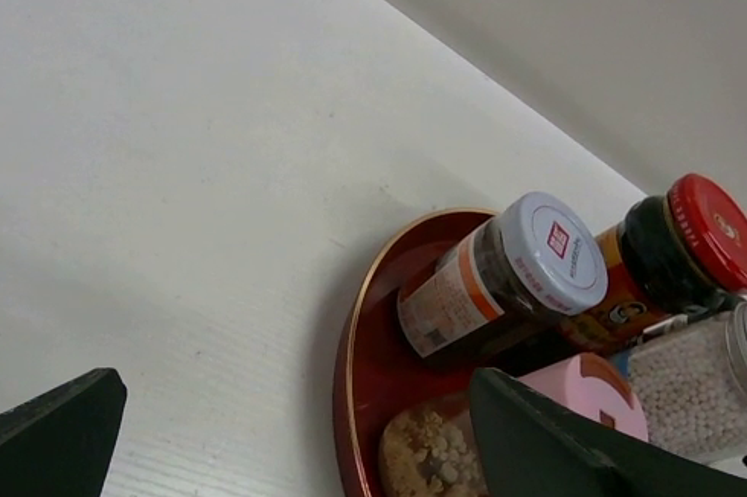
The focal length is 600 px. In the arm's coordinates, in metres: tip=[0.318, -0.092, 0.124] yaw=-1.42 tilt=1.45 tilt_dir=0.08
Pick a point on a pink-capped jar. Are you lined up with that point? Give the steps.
Pink-capped jar: pixel (438, 468)
Spot straight below the gripper: (145, 486)
Error right in the image ~ 0.123 m
Error up in the image ~ 0.019 m
Image right, in the arm's axes = (cos(yaw), sin(yaw)) = (cos(-1.42), sin(-1.42)) = (0.150, -0.989)
Image up, in the arm's axes = (-sin(yaw), cos(yaw)) = (0.989, 0.150)
Move = error right * image right + error up * image up = 0.123 * (0.150, -0.989) + 0.019 * (0.989, 0.150) = (0.037, -0.119) m
Goal = tip + move = (0.318, -0.092) + (0.037, -0.119) = (0.355, -0.211) m
Distance to move = sqrt(0.037**2 + (-0.119)**2) = 0.125 m
Lined up (within 0.02 m)? 0.125 >= 0.02, so no
